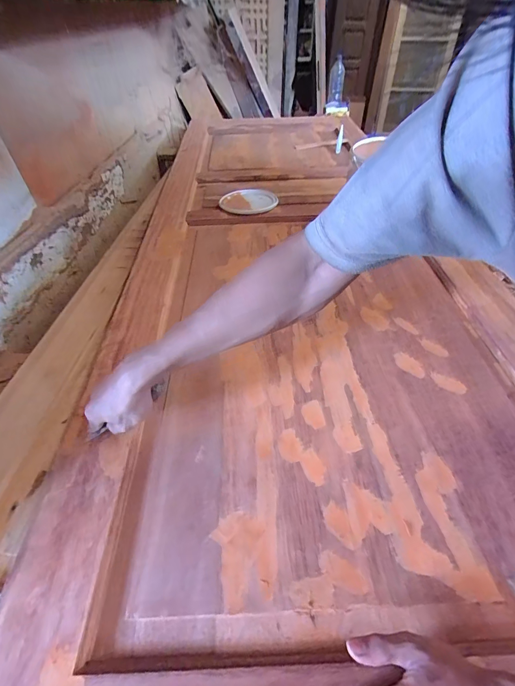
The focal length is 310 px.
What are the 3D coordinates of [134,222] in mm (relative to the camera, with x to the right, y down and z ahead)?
(-383, -377, 982)

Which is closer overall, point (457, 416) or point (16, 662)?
point (16, 662)

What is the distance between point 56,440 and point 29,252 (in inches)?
21.08

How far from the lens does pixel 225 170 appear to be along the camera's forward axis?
1.212m

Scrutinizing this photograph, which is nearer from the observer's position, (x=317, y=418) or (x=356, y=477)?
(x=356, y=477)

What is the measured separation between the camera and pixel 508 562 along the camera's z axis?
0.355 metres

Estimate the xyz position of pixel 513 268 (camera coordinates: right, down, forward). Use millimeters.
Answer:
(237, -69, 292)

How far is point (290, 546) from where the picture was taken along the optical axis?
1.216ft

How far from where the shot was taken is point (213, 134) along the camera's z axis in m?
1.503

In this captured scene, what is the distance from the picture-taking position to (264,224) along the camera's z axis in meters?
0.914

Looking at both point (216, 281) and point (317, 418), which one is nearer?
point (317, 418)

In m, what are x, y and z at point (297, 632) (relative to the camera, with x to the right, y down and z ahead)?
(0.041, 0.299, 0.326)

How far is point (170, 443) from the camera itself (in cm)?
46.0

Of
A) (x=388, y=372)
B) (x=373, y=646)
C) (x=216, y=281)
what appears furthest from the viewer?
(x=216, y=281)

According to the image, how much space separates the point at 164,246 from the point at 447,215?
0.723 meters

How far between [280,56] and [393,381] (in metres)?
2.573

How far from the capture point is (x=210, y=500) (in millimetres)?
414

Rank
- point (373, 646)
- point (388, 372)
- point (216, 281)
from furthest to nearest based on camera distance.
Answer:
point (216, 281) > point (388, 372) > point (373, 646)

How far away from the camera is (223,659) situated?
0.311 m

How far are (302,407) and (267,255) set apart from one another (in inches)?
10.62

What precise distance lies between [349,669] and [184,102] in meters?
2.666

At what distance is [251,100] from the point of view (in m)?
1.893

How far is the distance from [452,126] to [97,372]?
56.0 centimetres
